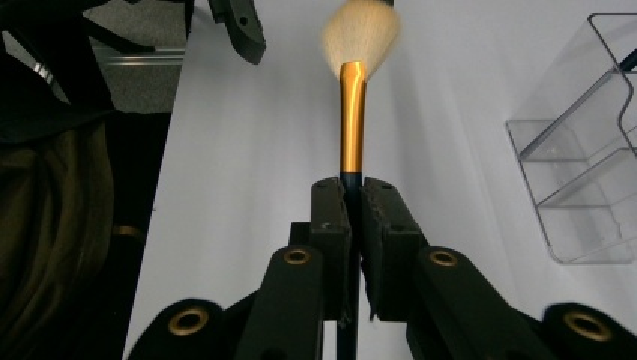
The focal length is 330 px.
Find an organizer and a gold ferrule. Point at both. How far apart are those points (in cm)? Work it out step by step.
Organizer: pixel (571, 126), depth ≈ 20.7 cm
Gold ferrule: pixel (352, 69), depth ≈ 8.6 cm
Gap across the image ≈ 15.3 cm
Depth gap = 20.7 − 8.6 = 12.1 cm
Distance = √(gap across the image² + depth gap²) = √(15.3² + 12.1²) = 19.5 cm
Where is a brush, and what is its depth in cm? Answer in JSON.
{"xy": [361, 30], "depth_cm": 8.6}
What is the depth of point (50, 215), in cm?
30.2
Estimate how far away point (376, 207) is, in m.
0.080
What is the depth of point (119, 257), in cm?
33.6
